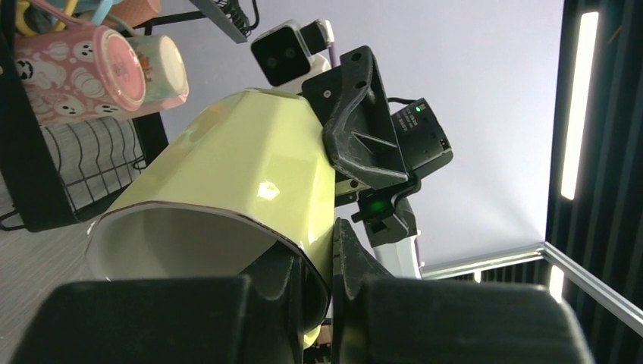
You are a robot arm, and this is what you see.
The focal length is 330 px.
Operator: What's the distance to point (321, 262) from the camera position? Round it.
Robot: 0.11 meters from the camera.
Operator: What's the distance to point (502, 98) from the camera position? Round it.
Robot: 0.77 meters from the camera.
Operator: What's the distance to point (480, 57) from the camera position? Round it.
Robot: 0.73 meters from the camera.
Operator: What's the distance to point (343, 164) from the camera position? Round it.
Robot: 0.16 meters from the camera.
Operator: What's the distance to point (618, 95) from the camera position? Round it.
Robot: 1.58 meters from the camera.
